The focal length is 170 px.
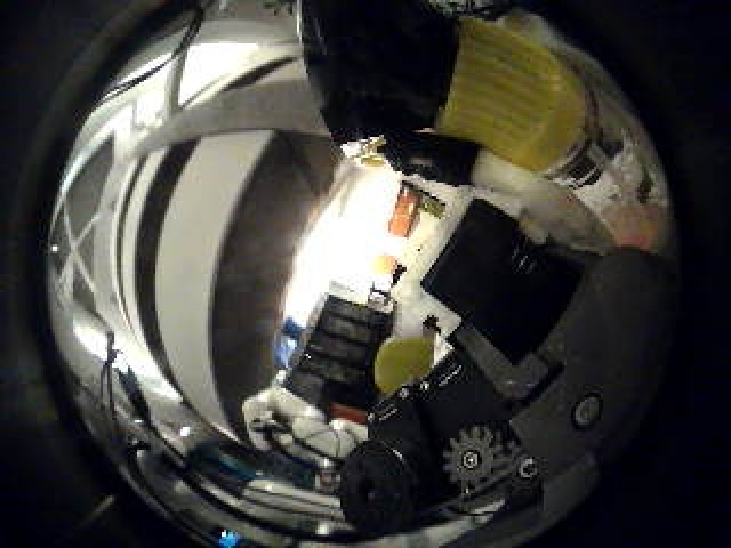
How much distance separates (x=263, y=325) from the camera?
8.981 feet

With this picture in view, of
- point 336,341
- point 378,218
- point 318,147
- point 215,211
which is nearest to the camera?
point 215,211

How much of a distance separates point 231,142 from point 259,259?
60.69 inches

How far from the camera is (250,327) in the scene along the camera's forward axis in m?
2.325

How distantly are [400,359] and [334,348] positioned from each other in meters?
3.213

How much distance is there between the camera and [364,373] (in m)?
3.590

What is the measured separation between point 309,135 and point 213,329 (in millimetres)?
2701

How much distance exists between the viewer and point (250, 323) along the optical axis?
7.537ft

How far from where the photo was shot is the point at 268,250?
2226 millimetres

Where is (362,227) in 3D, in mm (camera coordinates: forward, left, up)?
(5372, 30, 1361)

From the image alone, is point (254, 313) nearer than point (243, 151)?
No

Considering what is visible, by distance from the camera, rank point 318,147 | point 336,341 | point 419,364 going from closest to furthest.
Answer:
point 419,364 → point 318,147 → point 336,341

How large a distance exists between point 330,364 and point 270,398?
3600 mm

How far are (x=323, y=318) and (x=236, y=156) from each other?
11.948 feet

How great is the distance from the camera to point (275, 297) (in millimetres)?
2903

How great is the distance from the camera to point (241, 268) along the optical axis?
1789 millimetres

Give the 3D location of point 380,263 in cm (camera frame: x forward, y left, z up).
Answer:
(536.7, -53.6, 20.9)

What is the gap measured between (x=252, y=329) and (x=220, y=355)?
725 mm

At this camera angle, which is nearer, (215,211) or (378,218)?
(215,211)

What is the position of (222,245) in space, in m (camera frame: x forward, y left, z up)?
(1.402, 1.372, 0.245)

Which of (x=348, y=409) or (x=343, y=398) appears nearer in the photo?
(x=348, y=409)

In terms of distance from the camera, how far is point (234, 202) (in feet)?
4.515

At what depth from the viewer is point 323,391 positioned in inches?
132.05
